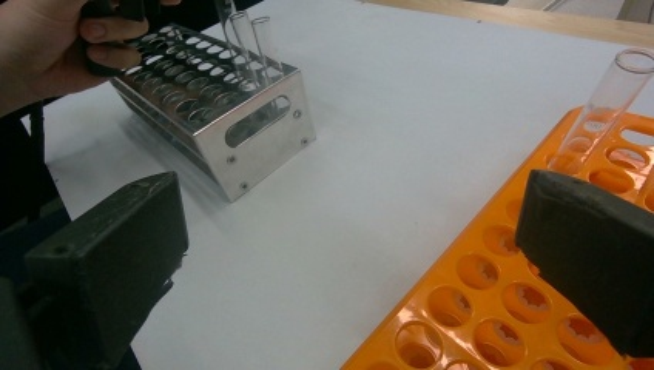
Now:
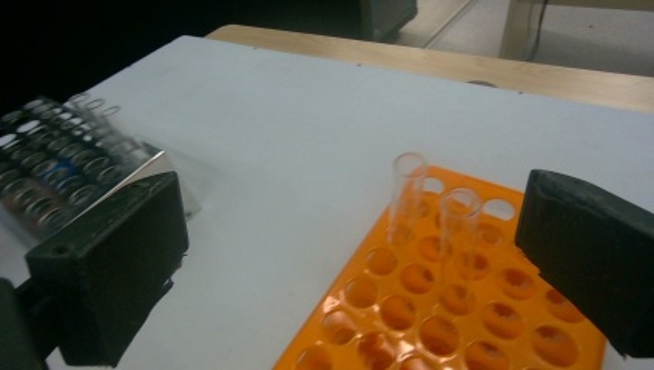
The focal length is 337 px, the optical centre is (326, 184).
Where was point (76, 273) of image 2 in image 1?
on the gripper
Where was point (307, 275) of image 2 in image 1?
[435, 208]
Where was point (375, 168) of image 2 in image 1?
[505, 118]
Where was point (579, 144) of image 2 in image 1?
out of view
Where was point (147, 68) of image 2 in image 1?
[253, 15]
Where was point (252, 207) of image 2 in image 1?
[370, 142]
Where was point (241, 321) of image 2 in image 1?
[365, 241]
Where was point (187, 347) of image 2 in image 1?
[311, 256]
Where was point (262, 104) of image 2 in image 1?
[374, 51]
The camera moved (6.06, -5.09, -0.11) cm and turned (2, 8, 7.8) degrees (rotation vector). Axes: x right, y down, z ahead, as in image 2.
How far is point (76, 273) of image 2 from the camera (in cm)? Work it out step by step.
Same point in image 1: it moves with the camera, so can't triangulate
Estimated depth ≈ 5.5 cm
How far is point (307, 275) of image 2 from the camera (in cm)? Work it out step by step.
Same point in image 1: (435, 208)
Lens distortion: small
With the camera's turn undone = (435, 208) rotated by (-2, -8, -7.8) degrees = (388, 207)
Shift in x = 388 − 307 = 81 px
Pixels from centre = 388 − 326 = 62 px
Depth = (focal length × move right − pixels from centre × move ahead) ÷ shift = (337 × 6.06 − 62 × (-0.11)) ÷ 81 = (2042.22 − (-6.82)) ÷ 81 = 2049.04 ÷ 81 = 25.3 cm
